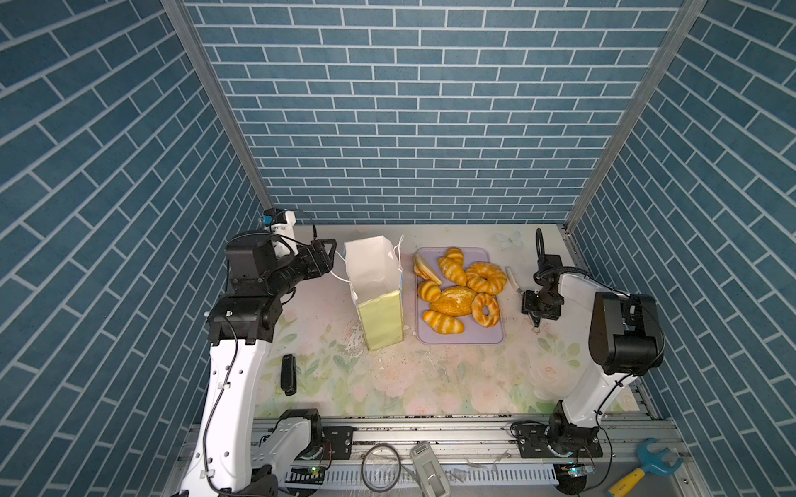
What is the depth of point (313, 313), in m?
0.990
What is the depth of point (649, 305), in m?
0.526
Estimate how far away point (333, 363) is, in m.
0.887
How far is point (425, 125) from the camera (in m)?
0.959
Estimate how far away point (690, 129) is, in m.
0.736
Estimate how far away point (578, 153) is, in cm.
103.4
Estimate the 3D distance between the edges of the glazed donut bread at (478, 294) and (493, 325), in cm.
10.6
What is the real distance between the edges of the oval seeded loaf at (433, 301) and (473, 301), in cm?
12.6
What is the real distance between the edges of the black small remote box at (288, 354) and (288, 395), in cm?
10.7
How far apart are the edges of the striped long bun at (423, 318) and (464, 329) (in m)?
0.129
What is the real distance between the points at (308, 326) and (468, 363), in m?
0.506
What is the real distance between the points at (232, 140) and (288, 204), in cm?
31.0
